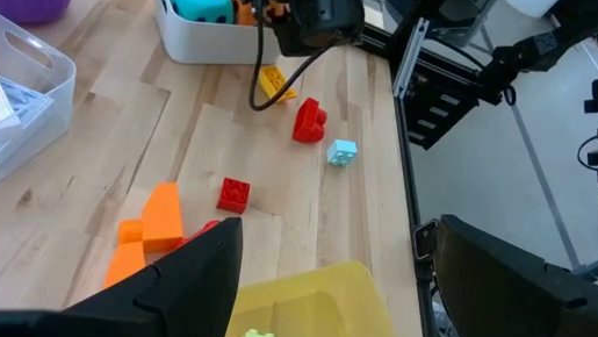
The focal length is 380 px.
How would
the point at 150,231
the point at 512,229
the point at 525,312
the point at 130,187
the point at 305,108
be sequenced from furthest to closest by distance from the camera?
the point at 512,229, the point at 305,108, the point at 130,187, the point at 150,231, the point at 525,312

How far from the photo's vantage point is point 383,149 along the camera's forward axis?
23.75 inches

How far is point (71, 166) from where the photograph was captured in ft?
1.29

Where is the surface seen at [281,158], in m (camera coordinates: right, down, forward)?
(-0.024, -0.013, 0.511)

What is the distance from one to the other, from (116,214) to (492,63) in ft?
2.49

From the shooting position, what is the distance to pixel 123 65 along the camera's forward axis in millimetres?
496

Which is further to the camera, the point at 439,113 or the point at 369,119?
the point at 439,113

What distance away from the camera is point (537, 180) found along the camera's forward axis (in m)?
2.37

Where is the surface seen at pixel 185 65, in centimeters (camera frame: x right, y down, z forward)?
(-16.3, -14.7, 53.8)

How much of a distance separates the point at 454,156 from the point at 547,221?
0.67 m

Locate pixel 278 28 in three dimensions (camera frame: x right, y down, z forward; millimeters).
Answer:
(-27, -179, 479)

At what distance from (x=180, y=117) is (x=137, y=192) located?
122mm

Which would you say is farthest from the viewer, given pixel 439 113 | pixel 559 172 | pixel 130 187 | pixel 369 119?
pixel 559 172

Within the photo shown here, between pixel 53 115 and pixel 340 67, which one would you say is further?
pixel 340 67

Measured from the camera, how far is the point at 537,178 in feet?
7.85

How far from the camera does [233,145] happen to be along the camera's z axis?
1.617 ft

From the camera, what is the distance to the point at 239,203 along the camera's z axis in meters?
0.43

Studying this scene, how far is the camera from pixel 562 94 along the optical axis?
10.859 ft

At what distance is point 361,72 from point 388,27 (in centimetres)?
18.2

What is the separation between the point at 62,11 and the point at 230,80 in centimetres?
23.3

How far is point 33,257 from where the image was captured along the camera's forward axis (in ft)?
1.10

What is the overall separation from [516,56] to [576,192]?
2280 mm

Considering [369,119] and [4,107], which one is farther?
[369,119]
